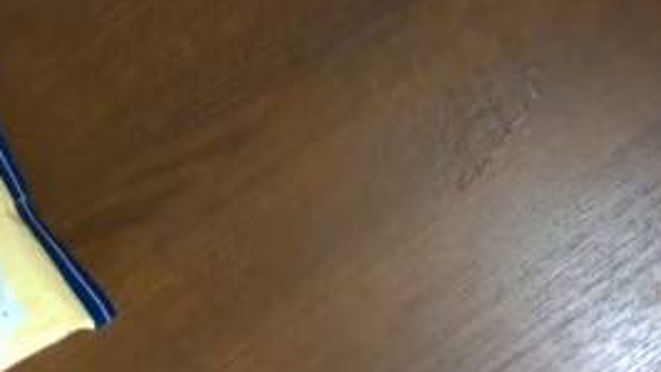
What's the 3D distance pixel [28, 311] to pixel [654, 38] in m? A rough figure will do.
roughly 0.28 m
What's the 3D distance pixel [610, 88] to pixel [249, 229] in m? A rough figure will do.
roughly 0.16 m
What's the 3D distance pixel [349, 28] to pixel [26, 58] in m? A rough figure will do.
roughly 0.13 m
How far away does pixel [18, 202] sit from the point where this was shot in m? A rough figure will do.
roughly 0.30 m
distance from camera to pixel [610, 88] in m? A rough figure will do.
roughly 0.36 m
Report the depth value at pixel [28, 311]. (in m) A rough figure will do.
roughly 0.30 m
